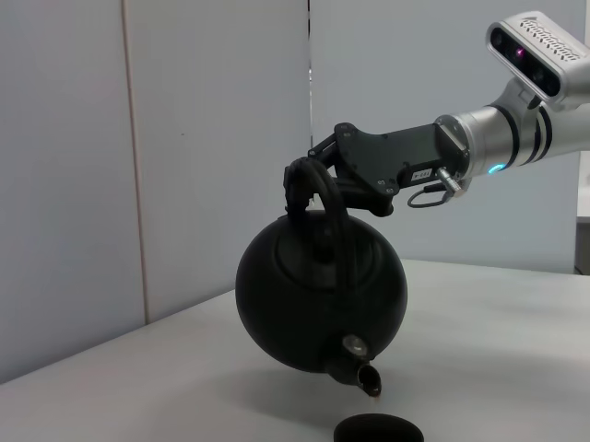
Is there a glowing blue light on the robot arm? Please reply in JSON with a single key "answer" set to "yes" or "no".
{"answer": "yes"}
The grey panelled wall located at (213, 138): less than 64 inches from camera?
Yes
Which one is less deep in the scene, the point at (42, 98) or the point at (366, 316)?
The point at (366, 316)
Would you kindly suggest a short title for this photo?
Robot Arm Tilting a Black Teapot
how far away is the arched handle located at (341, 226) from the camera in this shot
Roughly 13.7 inches
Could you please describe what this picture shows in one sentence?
A robot arm with a black gripper holds a round black teapot, tilted with its spout pointing down towards a small dark object on a white surface.
